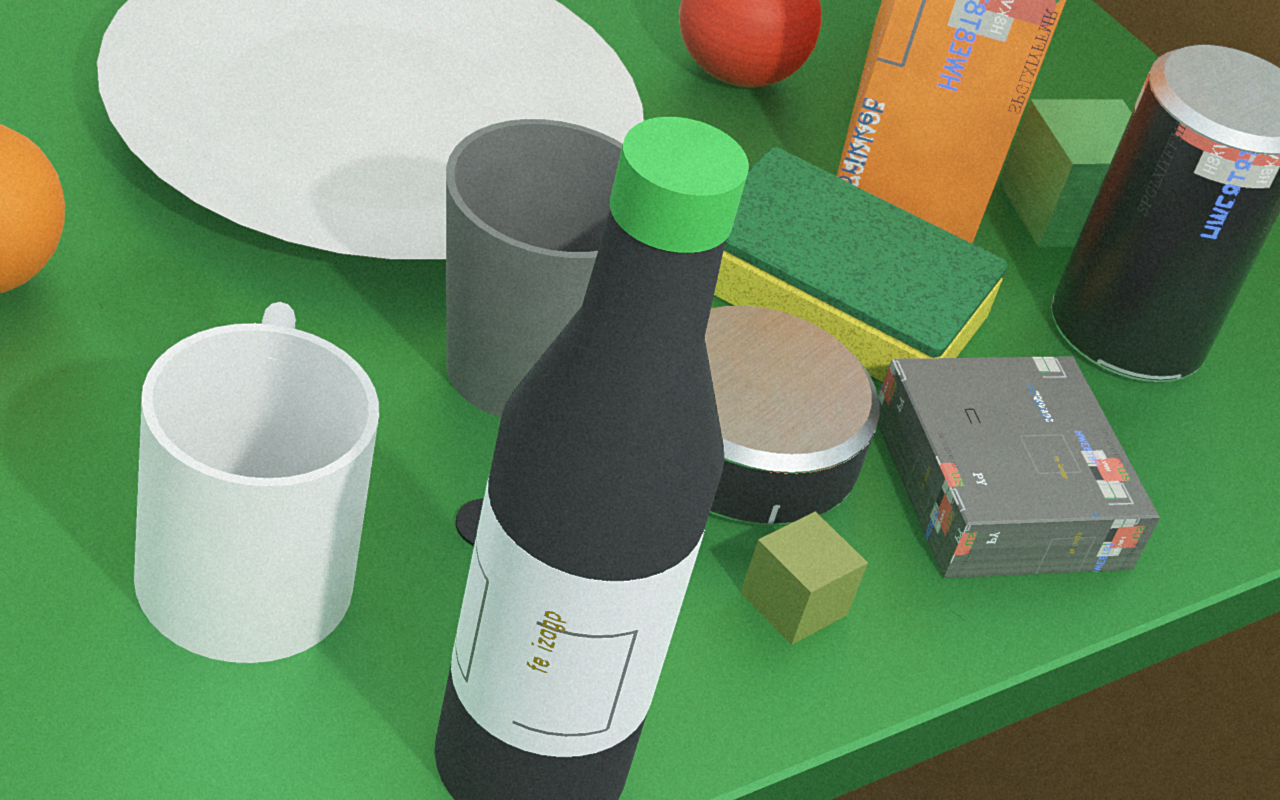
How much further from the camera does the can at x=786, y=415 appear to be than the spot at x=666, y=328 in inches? 8.7
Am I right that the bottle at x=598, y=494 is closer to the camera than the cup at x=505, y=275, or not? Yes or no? Yes.
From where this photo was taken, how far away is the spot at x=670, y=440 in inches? 20.5
